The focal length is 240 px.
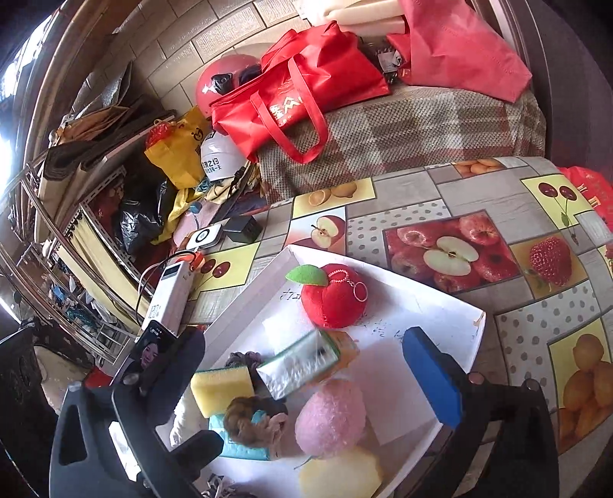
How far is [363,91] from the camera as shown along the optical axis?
0.401 m

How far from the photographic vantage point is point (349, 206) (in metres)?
0.385

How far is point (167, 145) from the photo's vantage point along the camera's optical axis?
59.3 centimetres

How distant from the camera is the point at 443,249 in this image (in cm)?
25.2

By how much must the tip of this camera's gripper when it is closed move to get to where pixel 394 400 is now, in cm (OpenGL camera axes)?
(7.4, -8.1, -3.1)

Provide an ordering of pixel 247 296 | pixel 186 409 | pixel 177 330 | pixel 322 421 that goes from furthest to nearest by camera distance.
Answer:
pixel 177 330, pixel 247 296, pixel 186 409, pixel 322 421

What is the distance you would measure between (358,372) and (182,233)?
31.08 inches

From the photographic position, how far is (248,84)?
40.7 centimetres

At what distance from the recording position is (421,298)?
195 millimetres

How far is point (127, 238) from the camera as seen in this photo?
30.13 inches

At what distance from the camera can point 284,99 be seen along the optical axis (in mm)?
408

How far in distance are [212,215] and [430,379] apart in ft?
2.390

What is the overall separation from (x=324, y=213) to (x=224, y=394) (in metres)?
0.318

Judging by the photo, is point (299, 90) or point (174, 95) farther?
point (174, 95)

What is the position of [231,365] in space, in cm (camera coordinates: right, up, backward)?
(-7.3, -10.7, -21.3)

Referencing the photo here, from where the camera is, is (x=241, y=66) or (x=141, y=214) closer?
(x=241, y=66)

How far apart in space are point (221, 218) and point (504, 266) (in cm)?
66.0

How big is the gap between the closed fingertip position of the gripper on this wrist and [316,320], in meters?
0.104

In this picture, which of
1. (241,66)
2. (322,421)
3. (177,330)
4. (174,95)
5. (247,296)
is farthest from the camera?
(174,95)

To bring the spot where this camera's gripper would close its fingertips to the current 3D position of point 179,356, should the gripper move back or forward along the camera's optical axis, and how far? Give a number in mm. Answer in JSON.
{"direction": "back", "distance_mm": 46}

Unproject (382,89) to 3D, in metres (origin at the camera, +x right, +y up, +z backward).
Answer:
(0.170, 0.369, -0.393)

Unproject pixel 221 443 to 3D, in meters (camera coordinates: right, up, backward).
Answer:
(-0.043, -0.095, -0.088)

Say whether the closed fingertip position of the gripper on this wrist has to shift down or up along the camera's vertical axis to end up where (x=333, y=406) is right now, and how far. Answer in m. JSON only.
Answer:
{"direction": "down", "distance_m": 0.057}

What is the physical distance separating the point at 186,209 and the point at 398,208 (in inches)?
28.07

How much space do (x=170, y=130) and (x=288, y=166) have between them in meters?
0.434

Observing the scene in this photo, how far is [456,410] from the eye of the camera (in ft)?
0.180

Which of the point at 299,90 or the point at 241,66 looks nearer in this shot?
the point at 299,90
